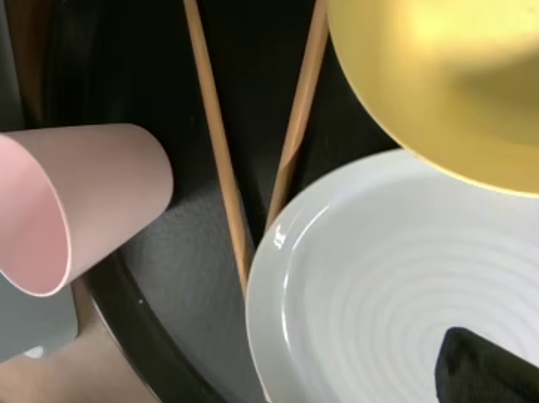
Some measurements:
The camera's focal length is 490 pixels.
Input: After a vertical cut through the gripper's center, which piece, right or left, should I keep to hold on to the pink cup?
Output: Left.
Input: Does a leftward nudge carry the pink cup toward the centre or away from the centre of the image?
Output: Away from the centre.
